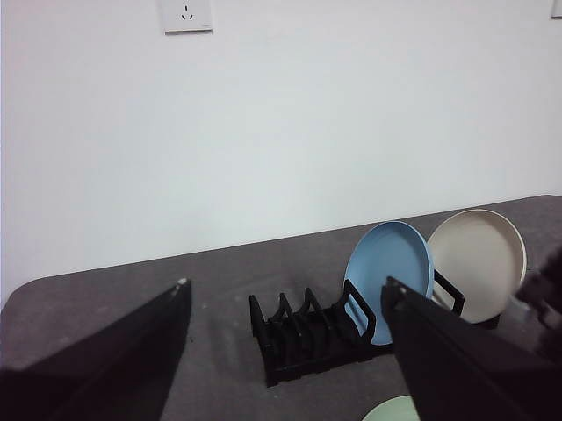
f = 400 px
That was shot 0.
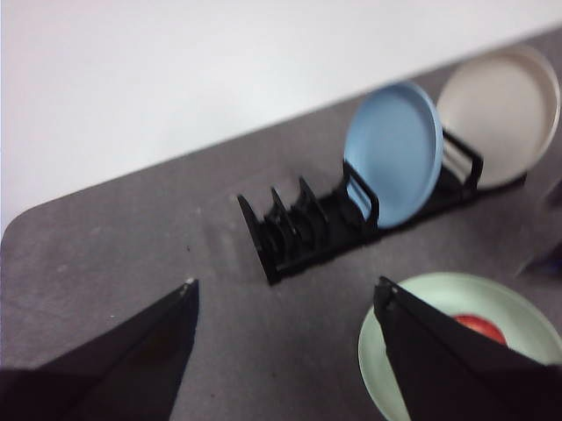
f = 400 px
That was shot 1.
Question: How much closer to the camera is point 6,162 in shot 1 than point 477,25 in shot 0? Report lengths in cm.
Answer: 14.1 cm.

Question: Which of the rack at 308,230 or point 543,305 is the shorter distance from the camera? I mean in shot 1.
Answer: Point 543,305.

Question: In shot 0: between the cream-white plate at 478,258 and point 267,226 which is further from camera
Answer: Point 267,226.

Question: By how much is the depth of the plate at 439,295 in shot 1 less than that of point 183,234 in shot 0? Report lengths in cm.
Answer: 42.9 cm.

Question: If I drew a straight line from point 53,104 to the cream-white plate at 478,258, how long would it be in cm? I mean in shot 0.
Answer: Approximately 82.0 cm.

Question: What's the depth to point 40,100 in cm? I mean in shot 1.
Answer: Approximately 71.1 cm.

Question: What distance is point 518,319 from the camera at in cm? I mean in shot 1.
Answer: Approximately 43.3 cm.

